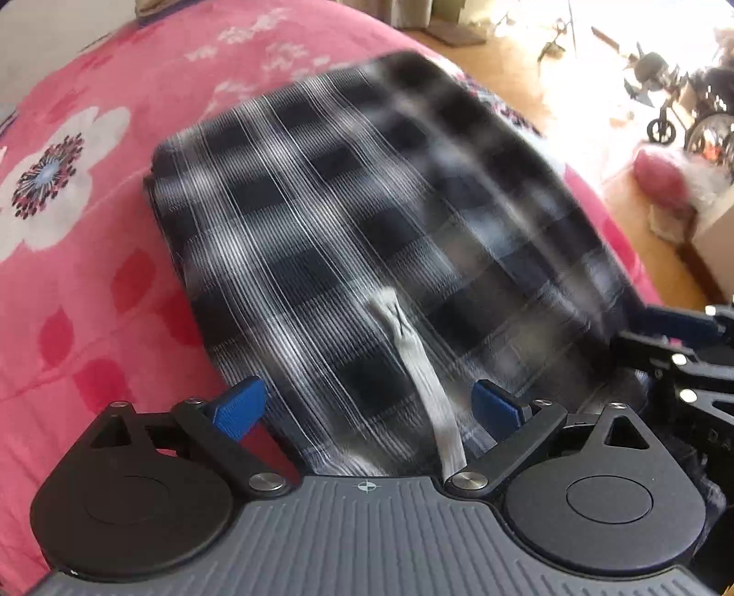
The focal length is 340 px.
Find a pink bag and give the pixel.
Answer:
(661,174)

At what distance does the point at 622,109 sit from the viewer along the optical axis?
118.4 centimetres

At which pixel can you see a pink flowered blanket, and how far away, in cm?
(83, 257), 21.4 cm

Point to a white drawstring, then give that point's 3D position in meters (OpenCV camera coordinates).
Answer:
(413,358), at (0.024, 0.028, 0.176)

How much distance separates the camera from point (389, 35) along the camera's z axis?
325 mm

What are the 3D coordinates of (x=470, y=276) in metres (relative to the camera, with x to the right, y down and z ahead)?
(0.060, -0.015, 0.193)

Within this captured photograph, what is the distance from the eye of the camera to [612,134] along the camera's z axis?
109.5 centimetres

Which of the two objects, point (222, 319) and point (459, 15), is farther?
point (459, 15)

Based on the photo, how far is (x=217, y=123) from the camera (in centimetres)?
23.0

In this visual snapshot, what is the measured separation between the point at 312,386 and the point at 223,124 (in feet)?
0.700

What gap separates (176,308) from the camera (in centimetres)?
20.0

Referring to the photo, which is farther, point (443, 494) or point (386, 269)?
point (386, 269)

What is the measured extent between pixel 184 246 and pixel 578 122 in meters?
1.538

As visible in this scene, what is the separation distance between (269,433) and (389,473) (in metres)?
0.063

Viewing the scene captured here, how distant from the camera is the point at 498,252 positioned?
198mm

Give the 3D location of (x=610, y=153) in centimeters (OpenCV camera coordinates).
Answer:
(98.8, -60.7, 103.9)

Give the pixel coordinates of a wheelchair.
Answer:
(713,131)

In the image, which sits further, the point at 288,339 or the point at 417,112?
the point at 417,112

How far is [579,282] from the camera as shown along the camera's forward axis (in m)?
0.188

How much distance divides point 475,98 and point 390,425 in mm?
254

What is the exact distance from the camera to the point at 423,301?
0.619 ft
